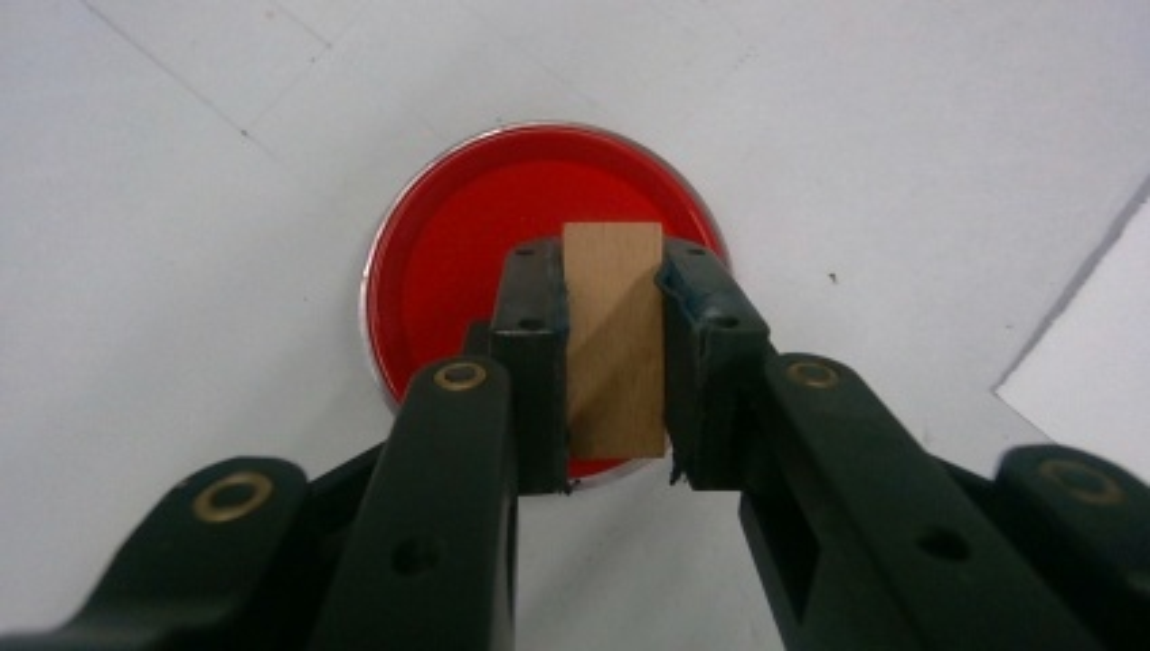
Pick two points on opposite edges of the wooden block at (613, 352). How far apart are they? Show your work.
Actual size ≈ 4.0 cm
Endpoints: (611, 222), (616, 456)
Size in pixels = √((616 - 611)² + (456 - 222)²) = 234 px
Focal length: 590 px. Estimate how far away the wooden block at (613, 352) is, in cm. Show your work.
Distance from the camera = focal length · actual size / size in pixels = 590 · 4.0 / 234 = 10.1 cm
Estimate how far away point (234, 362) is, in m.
0.137
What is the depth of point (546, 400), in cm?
8.2
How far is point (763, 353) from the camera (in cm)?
8.1
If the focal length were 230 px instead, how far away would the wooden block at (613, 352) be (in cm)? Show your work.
Distance from the camera = focal length · actual size / size in pixels = 230 · 4.0 / 234 = 3.9 cm
